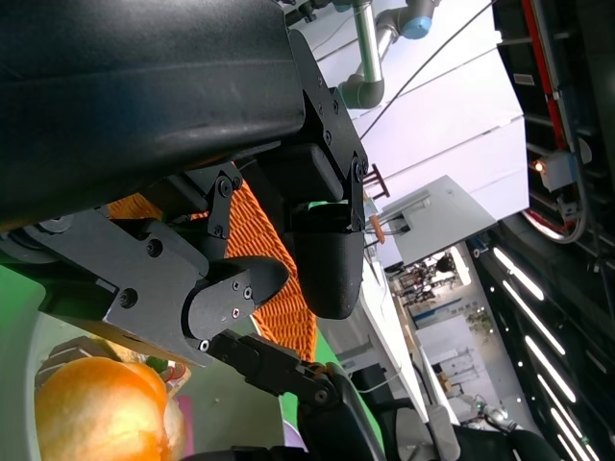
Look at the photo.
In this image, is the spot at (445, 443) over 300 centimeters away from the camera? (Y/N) N
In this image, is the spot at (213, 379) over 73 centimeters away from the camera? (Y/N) N
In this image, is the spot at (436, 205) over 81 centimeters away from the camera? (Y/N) Y
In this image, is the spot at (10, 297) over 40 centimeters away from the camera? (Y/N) N
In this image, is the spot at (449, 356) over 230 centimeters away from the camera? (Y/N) Y
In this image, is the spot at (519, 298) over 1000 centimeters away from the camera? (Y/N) N
